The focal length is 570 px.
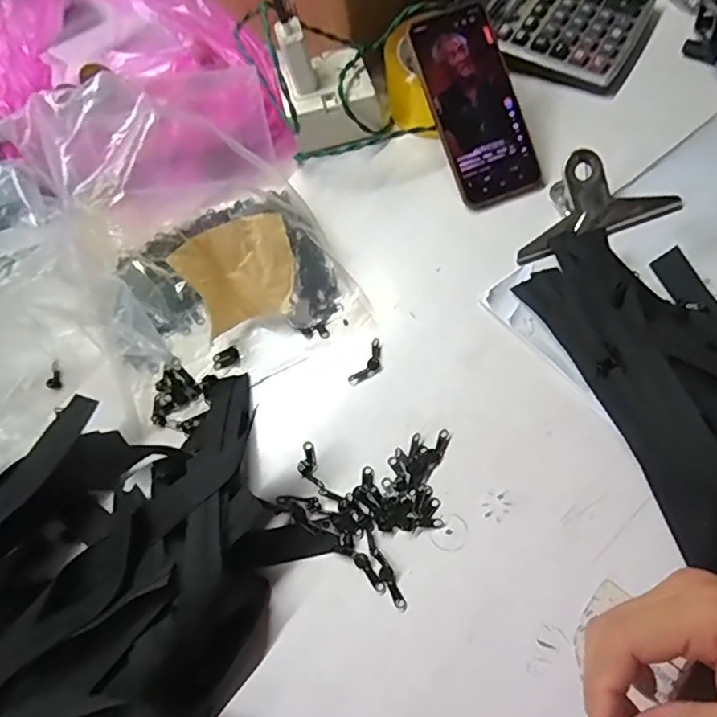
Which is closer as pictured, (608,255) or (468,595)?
(468,595)

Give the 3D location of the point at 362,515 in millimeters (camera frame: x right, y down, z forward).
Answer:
(3, 110, 392)

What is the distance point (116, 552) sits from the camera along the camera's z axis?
0.397 m

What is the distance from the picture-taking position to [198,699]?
0.338 meters

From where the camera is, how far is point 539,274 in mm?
461

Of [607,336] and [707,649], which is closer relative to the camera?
[707,649]

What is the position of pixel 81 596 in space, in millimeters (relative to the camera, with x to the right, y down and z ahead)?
(-181, 157, 382)

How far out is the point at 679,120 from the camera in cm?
55.7

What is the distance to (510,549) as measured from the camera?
0.367m

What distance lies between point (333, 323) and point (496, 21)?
378 millimetres

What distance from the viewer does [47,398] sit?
1.576 feet

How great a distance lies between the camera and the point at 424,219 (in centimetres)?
52.1

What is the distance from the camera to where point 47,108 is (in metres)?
0.478

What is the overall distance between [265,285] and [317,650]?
0.887 ft

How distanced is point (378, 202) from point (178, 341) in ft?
0.724

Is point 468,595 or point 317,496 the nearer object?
point 468,595

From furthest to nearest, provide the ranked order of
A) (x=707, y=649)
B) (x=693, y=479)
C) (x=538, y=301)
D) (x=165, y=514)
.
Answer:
1. (x=538, y=301)
2. (x=165, y=514)
3. (x=693, y=479)
4. (x=707, y=649)

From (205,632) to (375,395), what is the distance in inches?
7.83

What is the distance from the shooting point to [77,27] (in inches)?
27.93

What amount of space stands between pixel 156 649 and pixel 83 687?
4.4cm

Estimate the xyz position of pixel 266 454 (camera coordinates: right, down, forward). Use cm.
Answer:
(-6.8, 7.3, 43.1)

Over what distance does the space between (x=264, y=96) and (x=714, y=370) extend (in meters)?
0.453

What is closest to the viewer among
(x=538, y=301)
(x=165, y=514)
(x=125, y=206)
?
(x=165, y=514)
